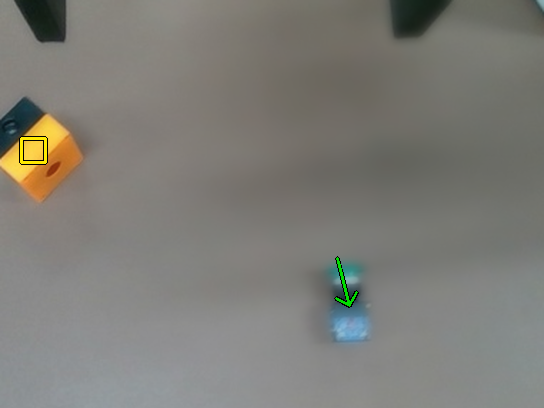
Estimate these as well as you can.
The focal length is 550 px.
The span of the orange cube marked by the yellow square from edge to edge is 0.09m.
